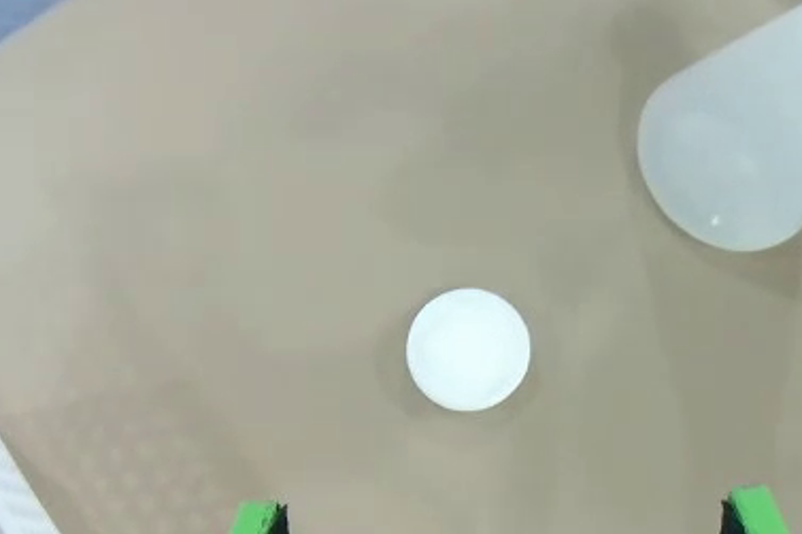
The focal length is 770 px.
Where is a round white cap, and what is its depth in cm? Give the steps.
Location: (471, 339)
Opposite edges: (407, 351), (530, 351)
Span in the image = 530 − 407 = 123 px
True span ≈ 5.5 cm
Distance = focal length × true span ÷ span in the image = 770 × 5.5 ÷ 123 = 34.4 cm
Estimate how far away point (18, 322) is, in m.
0.29
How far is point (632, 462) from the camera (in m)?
0.34
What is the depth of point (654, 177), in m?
0.38
